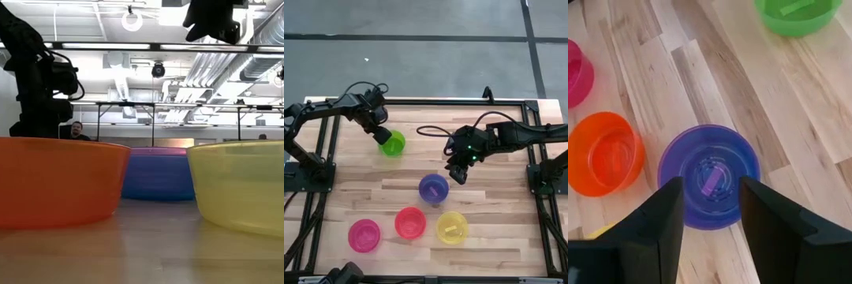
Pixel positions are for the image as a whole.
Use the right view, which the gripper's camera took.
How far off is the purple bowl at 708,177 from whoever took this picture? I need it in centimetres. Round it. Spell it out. thirty-three centimetres
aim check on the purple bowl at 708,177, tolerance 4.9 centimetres nope
